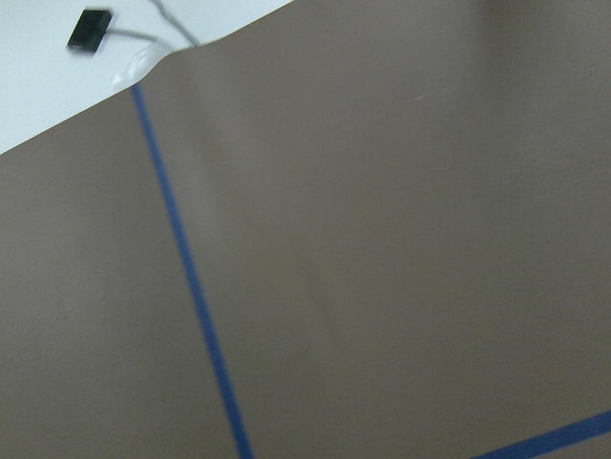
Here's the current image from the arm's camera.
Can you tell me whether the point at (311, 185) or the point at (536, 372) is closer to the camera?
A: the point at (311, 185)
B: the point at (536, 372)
B
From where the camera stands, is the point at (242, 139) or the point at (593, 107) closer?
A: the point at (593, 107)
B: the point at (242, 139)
A
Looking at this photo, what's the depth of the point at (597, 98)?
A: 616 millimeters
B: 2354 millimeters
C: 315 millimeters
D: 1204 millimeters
C
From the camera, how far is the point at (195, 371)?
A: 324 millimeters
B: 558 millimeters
A
